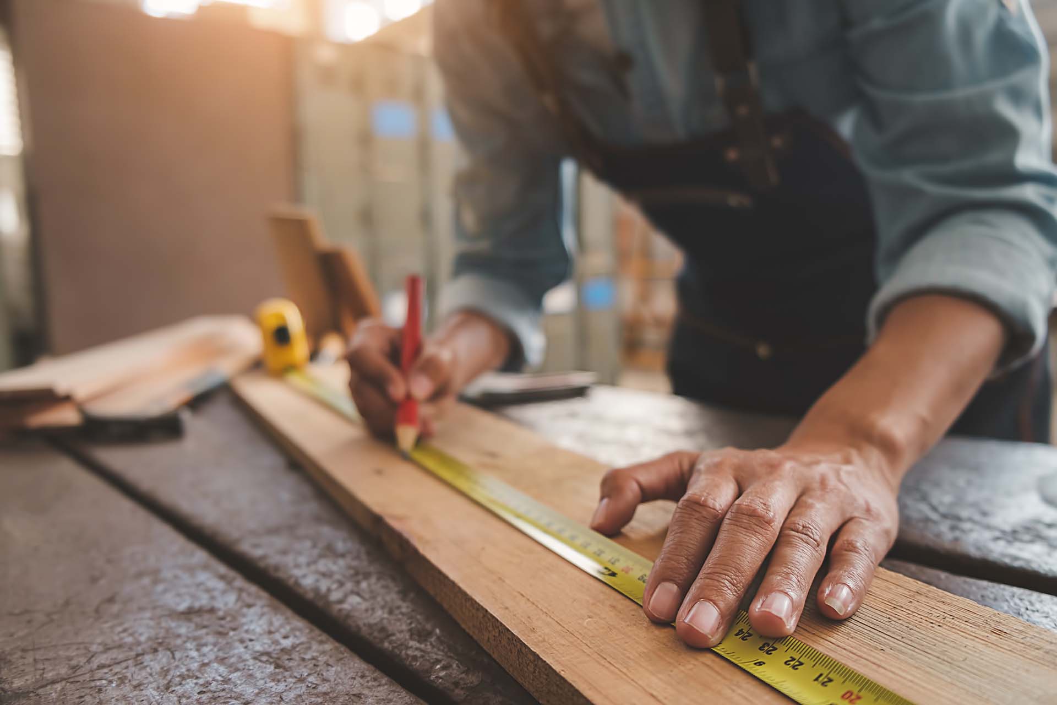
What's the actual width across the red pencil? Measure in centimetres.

1.1 cm.

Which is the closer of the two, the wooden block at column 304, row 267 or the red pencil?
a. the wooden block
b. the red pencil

b. the red pencil

